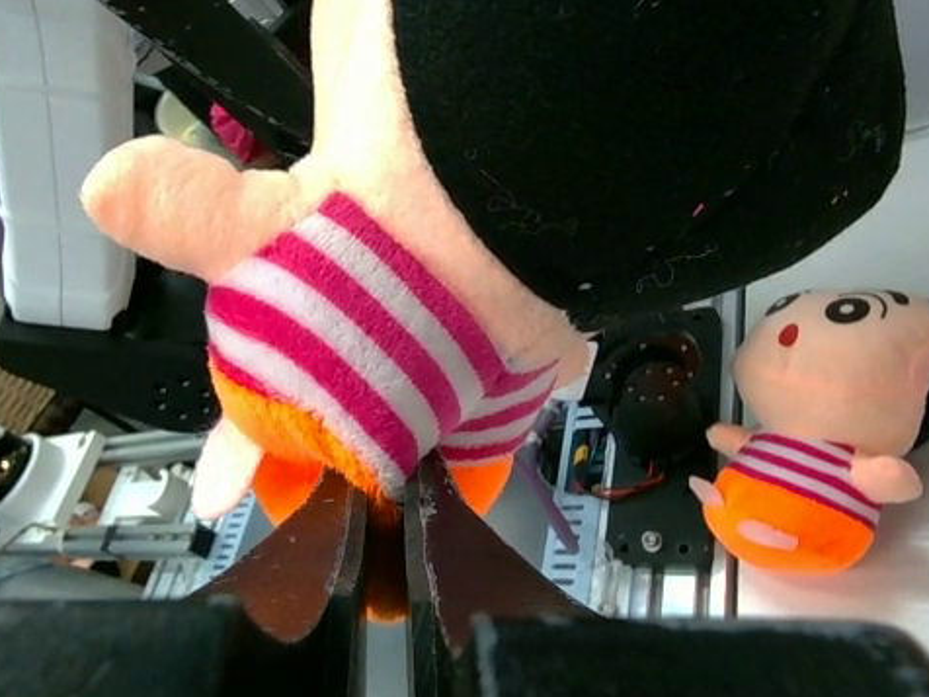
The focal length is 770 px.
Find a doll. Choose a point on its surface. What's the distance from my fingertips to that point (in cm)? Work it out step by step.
Where the fingertips would meet: at (392, 452), depth: about 14.9 cm
Doll: at (848, 375), depth: about 39.7 cm
Ahead = object depth - fingertip depth = 39.7 - 14.9 = 24.8 cm
Right of the fingertips: about 23.2 cm
Down from the fingertips: about -0.6 cm
Distance = sqrt(ahead^2 + right^2 + down^2) = sqrt(24.8^2 + 23.2^2 + (-0.6)^2) = 34.0 cm
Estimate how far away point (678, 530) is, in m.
0.494
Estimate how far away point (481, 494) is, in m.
0.151
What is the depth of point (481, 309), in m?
0.122
